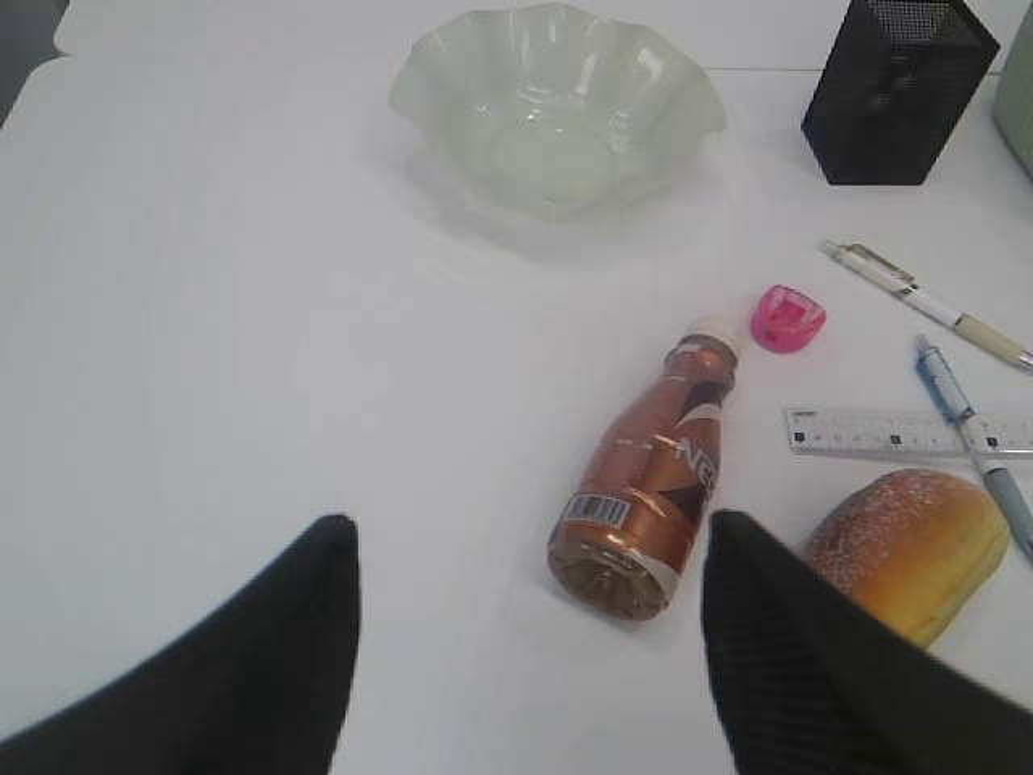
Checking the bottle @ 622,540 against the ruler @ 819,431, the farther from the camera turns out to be the ruler.
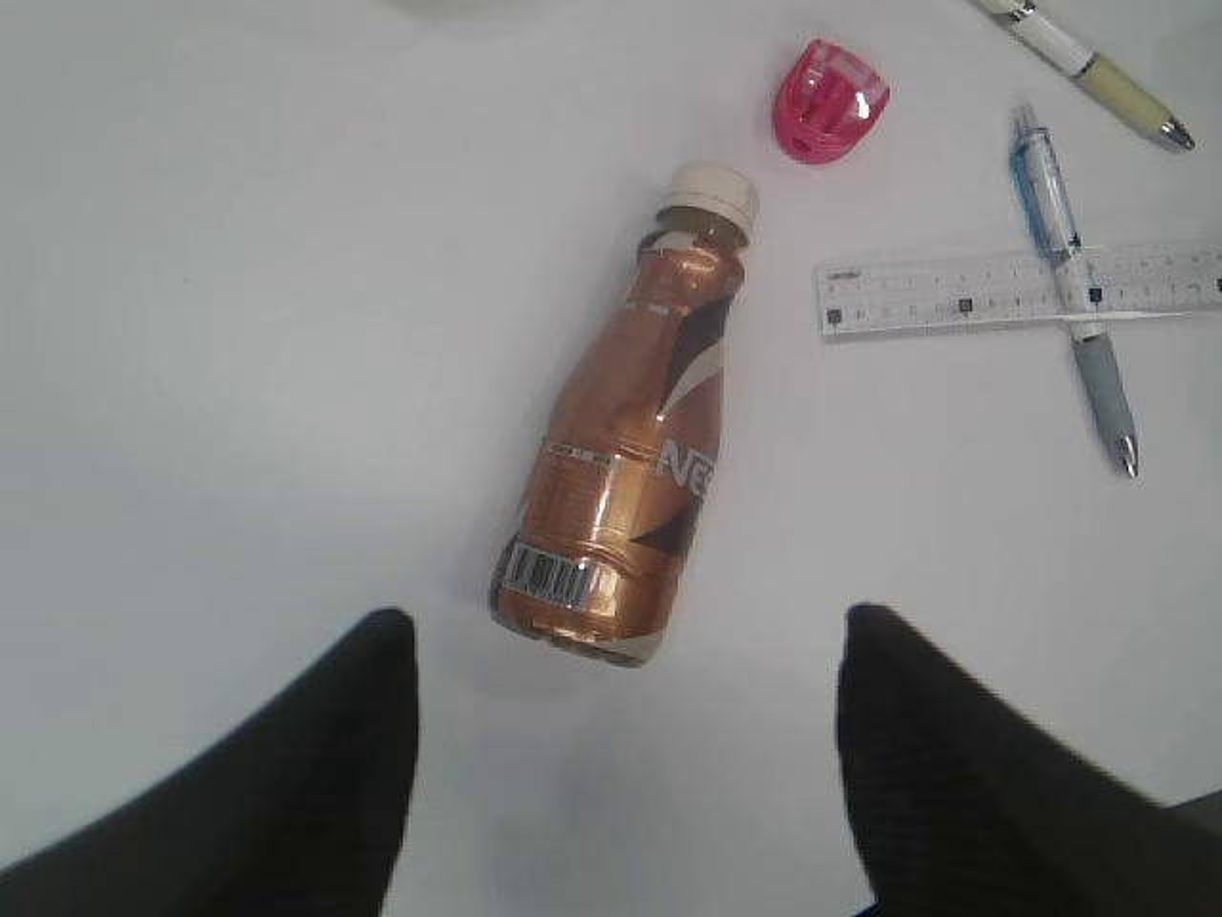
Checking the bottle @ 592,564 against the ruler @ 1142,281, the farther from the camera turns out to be the ruler.
